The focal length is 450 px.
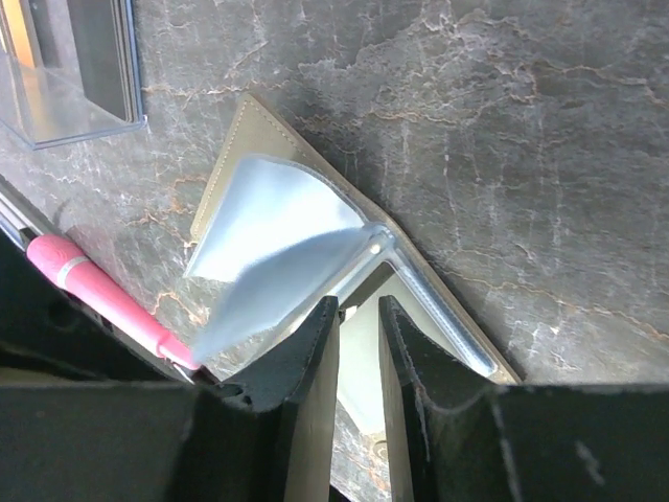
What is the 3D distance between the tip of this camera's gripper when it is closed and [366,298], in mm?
46

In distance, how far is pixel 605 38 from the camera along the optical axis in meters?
0.111

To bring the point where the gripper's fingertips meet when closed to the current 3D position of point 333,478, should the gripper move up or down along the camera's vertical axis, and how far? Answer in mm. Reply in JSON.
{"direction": "down", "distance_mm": 129}

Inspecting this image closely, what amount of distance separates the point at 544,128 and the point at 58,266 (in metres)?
0.467

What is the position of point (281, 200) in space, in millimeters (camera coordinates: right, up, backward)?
(-24, 23, -210)

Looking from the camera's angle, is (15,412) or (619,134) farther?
(619,134)

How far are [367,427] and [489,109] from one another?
17.3cm

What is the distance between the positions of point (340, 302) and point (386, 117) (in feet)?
0.269

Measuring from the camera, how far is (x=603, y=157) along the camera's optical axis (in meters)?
0.121

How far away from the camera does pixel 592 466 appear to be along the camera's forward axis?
29 mm

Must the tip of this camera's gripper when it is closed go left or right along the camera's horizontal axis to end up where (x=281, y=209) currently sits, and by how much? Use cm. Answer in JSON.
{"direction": "left", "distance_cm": 3.2}

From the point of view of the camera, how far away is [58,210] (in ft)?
1.554

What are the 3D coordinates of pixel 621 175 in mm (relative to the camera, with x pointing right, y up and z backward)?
(79, 21, -119)

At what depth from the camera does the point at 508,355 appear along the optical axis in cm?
16.6

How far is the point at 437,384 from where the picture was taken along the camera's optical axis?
0.249 feet

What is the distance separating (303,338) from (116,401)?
0.071 m

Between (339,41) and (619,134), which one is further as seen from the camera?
(339,41)

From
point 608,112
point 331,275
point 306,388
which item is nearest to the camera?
point 306,388

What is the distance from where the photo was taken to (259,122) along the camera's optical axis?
21.4cm

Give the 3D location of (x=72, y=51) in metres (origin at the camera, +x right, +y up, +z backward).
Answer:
(-0.179, 0.137, -0.319)

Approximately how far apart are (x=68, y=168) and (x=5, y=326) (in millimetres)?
368

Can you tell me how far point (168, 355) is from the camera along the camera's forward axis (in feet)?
1.288

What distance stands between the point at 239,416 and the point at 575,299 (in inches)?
5.16

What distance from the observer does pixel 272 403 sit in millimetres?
67

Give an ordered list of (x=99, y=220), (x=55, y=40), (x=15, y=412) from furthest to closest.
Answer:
(x=99, y=220) > (x=55, y=40) > (x=15, y=412)

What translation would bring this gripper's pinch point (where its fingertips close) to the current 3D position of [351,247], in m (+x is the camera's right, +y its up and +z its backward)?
(-0.001, 0.019, -0.037)

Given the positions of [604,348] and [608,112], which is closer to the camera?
[608,112]
